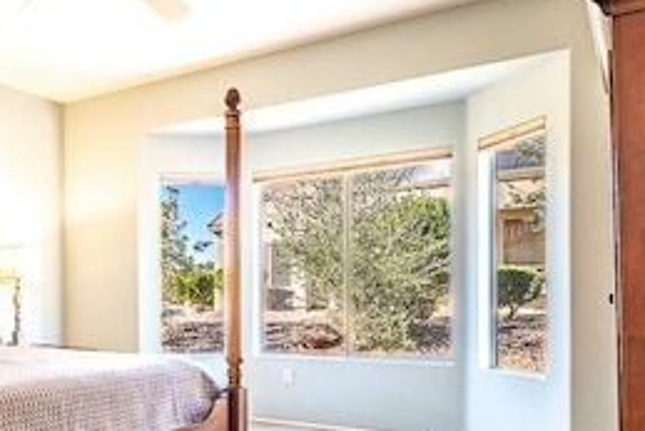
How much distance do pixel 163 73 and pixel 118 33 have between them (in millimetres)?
981

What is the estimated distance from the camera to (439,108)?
5.41 meters

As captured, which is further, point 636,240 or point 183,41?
point 183,41

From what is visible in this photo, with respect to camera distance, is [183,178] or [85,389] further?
[183,178]

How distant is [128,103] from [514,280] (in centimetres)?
318

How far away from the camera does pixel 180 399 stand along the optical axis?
3184 mm

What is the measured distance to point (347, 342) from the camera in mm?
5510

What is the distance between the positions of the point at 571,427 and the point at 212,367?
2680mm

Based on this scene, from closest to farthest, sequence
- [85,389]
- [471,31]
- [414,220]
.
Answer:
1. [85,389]
2. [471,31]
3. [414,220]

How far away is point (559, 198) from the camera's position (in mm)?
4477

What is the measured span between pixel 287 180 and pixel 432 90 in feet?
4.48

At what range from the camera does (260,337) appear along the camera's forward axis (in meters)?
5.74

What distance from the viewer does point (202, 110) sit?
17.6 feet

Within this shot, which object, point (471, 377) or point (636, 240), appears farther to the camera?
point (471, 377)

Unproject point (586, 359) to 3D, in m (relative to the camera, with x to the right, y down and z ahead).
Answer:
(1.36, 0.81, 4.21)

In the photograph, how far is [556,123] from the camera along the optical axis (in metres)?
4.52

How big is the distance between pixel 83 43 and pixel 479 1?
8.00 ft

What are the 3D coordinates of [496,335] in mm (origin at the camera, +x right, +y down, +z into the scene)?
(1084, 821, 5023)

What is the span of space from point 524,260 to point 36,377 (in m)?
3.35

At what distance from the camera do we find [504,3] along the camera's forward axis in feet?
14.9

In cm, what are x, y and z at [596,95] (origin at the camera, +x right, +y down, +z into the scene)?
(137, -61, 431)

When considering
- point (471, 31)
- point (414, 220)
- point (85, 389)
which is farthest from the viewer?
point (414, 220)

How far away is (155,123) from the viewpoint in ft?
18.0
